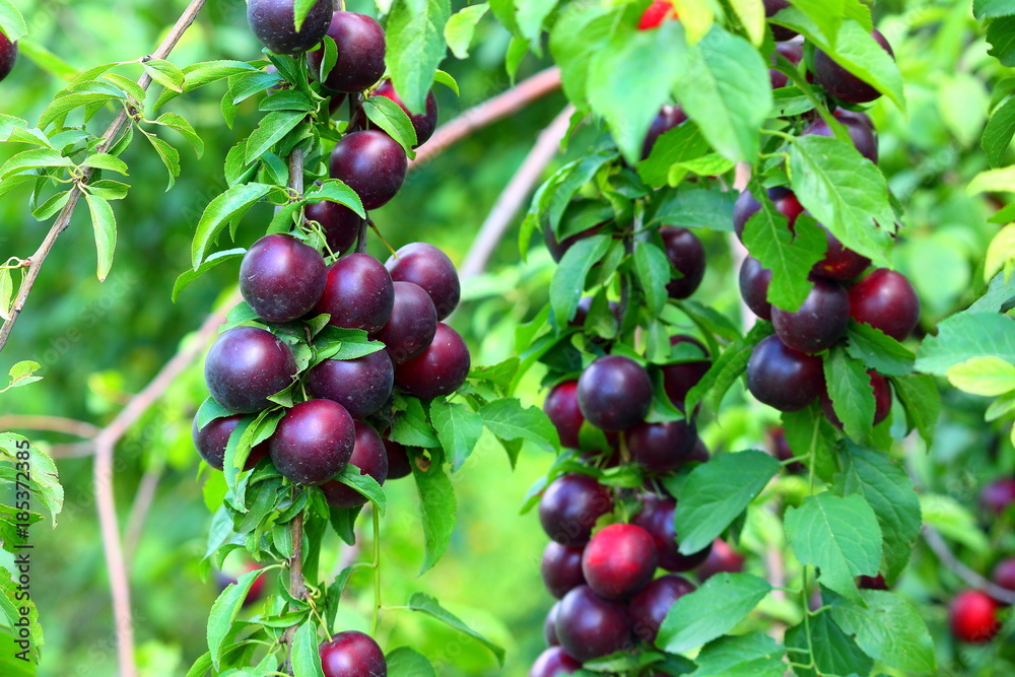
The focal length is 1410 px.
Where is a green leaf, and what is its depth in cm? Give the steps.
Pixel: (635, 81)
Edge pixels: (613, 137), (667, 21)
Apparent size = √((667 − 613)² + (137 − 21)²) = 128 px
Real size ≈ 3.7 cm
Depth = focal length × real size / apparent size = 1410 × 3.7 / 128 = 40.8 cm
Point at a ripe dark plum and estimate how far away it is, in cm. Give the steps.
Pixel: (248, 368)
Edge pixels: (208, 387), (289, 349)
Apparent size = √((289 − 208)² + (387 − 349)²) = 89 px
Real size ≈ 3.1 cm
Depth = focal length × real size / apparent size = 1410 × 3.1 / 89 = 49.1 cm
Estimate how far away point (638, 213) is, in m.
0.62
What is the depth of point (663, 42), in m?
0.41
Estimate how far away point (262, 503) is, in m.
0.50
